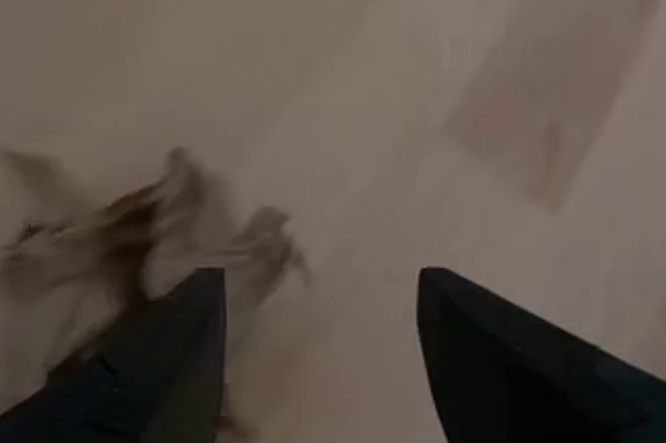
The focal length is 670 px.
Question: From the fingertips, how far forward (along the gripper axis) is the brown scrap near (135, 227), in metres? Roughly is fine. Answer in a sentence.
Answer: Ignoring sideways offset, the brown scrap near (135, 227) is ahead of the fingertips along the gripper's axis by 0.06 metres.

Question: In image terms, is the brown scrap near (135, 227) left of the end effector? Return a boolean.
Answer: true

